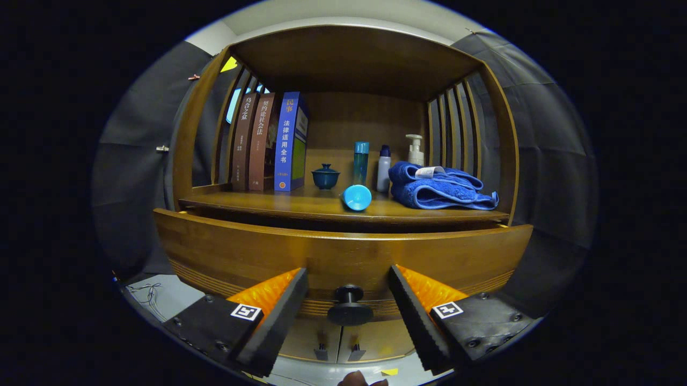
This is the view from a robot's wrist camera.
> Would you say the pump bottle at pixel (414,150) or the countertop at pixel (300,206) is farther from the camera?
the pump bottle
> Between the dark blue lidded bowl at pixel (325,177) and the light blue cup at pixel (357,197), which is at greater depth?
the dark blue lidded bowl
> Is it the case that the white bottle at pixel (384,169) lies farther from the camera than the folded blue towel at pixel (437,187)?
yes
